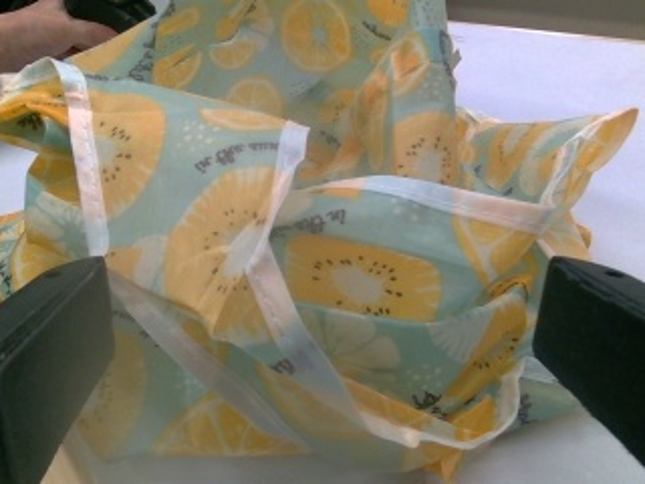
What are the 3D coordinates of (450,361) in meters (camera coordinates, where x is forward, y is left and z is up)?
(0.140, -0.039, -0.037)

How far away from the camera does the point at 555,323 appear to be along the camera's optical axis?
0.089 metres

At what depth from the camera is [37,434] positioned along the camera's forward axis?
0.196 feet

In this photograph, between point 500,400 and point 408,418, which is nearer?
point 408,418

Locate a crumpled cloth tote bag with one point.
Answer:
(329, 251)

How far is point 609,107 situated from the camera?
317mm

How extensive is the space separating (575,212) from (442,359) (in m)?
0.148

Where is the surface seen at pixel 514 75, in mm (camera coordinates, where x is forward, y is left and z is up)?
(378, -158, 138)

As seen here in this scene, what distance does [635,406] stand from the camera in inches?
2.90

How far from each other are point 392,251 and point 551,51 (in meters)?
0.363

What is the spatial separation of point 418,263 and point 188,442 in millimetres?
103

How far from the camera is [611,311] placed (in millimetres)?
76

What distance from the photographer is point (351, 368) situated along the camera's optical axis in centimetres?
13.9

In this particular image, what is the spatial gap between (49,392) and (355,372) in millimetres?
94

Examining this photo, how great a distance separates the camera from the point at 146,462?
163 millimetres

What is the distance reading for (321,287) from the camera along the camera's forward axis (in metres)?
0.140

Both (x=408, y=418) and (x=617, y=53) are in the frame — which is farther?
(x=617, y=53)

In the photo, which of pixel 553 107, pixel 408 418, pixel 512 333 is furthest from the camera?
pixel 553 107
